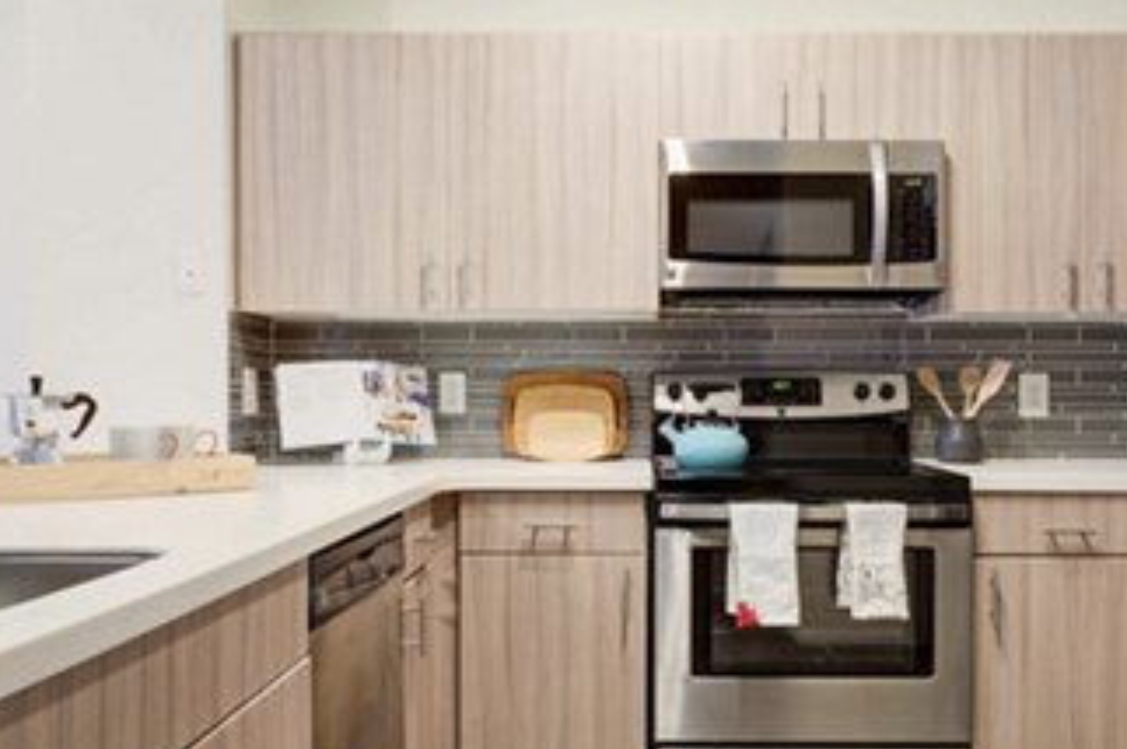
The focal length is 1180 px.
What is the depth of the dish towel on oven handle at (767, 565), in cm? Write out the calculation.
Edges: (762, 502), (762, 627)
Real span: about 28.5 cm
Span in pixels = 627 - 502 = 125 px
Distance = focal length * real span / span in pixels = 1180 * 28.5 / 125 = 269.0 cm
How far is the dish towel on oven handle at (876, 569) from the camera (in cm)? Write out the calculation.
Edges: (873, 502), (872, 621)
Real span: about 27.2 cm
Span in pixels = sqrt((873 - 872)^2 + (621 - 502)^2) = 119 px
Distance = focal length * real span / span in pixels = 1180 * 27.2 / 119 = 269.7 cm
